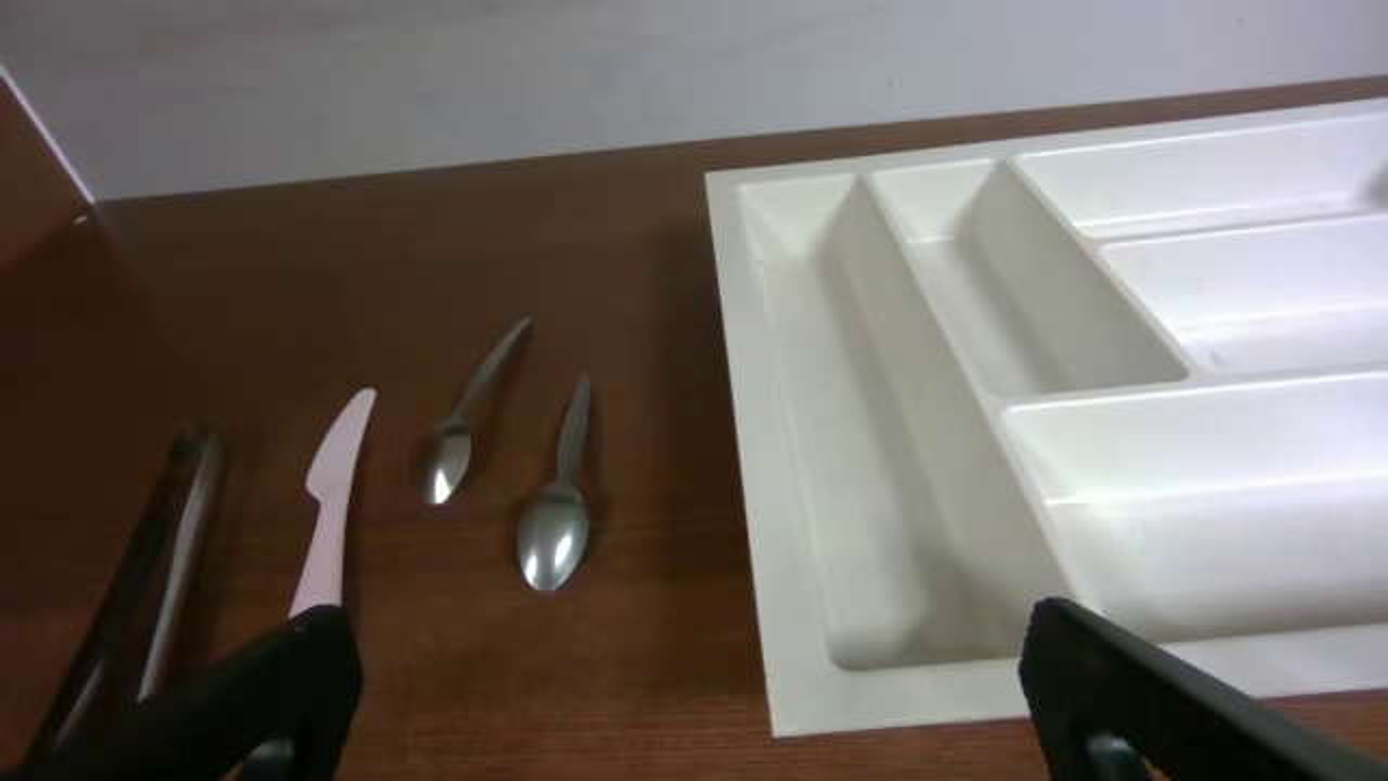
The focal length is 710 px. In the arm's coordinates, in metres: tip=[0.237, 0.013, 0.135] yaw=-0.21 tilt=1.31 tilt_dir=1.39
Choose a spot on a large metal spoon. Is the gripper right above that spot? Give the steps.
Large metal spoon: at (551, 539)
Going straight down, the gripper lands: below the picture
Offset right in the picture: about -0.068 m
Offset up in the picture: about 0.119 m
Picture right, in the arm's axes = (cos(yaw), sin(yaw)) = (cos(-0.21), sin(-0.21)) = (0.978, -0.208)
Picture up, in the arm's axes = (-sin(yaw), cos(yaw)) = (0.208, 0.978)
Move = offset right * picture right + offset up * picture up = -0.068 * (0.978, -0.208) + 0.119 * (0.208, 0.978) = (-0.042, 0.131) m
New position = tip + move = (0.237, 0.013) + (-0.042, 0.131) = (0.195, 0.144) m
Distance to move = sqrt((-0.042)^2 + 0.131^2) = 0.138 m
Lined up (within 0.02 m)? 0.138 >= 0.02, so no
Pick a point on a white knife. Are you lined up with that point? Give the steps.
White knife: at (335, 463)
Going straight down, the gripper lands: below the picture
Offset right in the picture: about -0.185 m
Offset up in the picture: about 0.177 m
Picture right, in the arm's axes = (cos(yaw), sin(yaw)) = (cos(-0.21), sin(-0.21)) = (0.978, -0.208)
Picture up, in the arm's axes = (-sin(yaw), cos(yaw)) = (0.208, 0.978)
Move = offset right * picture right + offset up * picture up = -0.185 * (0.978, -0.208) + 0.177 * (0.208, 0.978) = (-0.144, 0.212) m
New position = tip + move = (0.237, 0.013) + (-0.144, 0.212) = (0.093, 0.225) m
Distance to move = sqrt((-0.144)^2 + 0.212^2) = 0.256 m
Lined up (within 0.02 m)? 0.256 >= 0.02, so no
